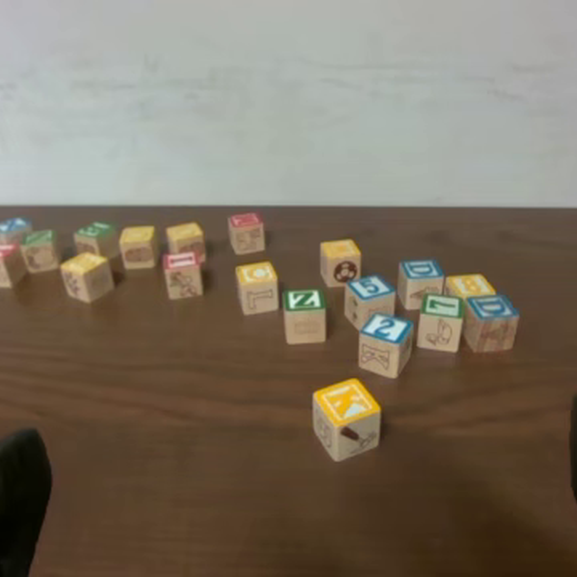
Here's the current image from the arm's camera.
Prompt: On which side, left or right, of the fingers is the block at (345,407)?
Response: From what I can see, right.

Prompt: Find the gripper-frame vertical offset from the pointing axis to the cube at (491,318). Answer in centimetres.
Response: The TCP, moving up or down in the tool frame to center on the cube at (491,318), needs to go 10.2cm down.

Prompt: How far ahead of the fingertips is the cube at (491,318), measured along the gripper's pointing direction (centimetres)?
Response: I'd say 25.3cm.

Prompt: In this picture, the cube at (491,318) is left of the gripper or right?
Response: Right!

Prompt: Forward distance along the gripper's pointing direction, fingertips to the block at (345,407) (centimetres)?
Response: 16.8cm along the approach axis.

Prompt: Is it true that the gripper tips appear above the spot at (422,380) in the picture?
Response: No.

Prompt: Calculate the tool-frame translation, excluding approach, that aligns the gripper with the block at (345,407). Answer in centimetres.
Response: It's 2.3cm right and 11.4cm down in the gripper's frame.

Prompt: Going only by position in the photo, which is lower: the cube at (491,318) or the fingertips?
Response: In the photo, the fingertips appear lower than the cube at (491,318).

